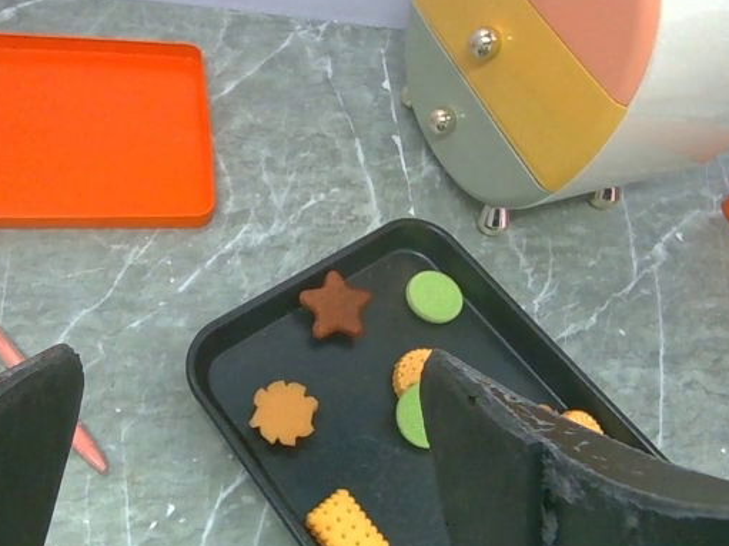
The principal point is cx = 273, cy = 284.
[request] Give me the position of the green round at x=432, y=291, taking the gripper's closed fingertip point as the reference, in meters along the camera axes (x right, y down, z forward).
[reply] [0.129, -0.012, 0.325]
[request] Assuming camera axes x right, y down, z forward, what's the position vector of the star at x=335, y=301 with respect to the gripper fingertips, in meters?
[reply] [0.051, -0.005, 0.296]
